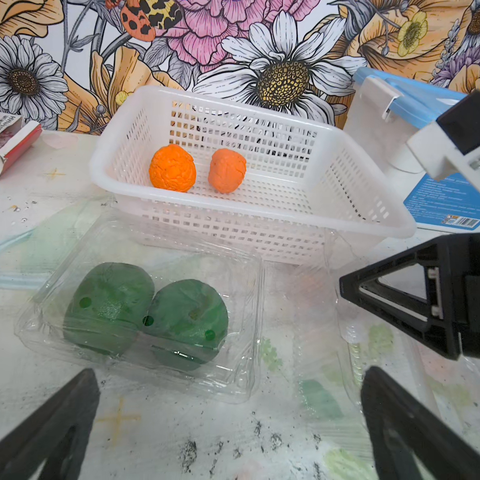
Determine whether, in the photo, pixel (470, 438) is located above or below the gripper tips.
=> below
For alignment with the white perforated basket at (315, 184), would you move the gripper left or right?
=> right
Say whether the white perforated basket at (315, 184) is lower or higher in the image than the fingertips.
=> higher
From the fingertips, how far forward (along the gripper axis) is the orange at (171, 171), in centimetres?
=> 30.0
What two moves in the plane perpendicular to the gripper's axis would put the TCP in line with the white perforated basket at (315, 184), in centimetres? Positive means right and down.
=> [14.7, 5.9]
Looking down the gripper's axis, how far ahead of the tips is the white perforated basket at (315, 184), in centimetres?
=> 40.8
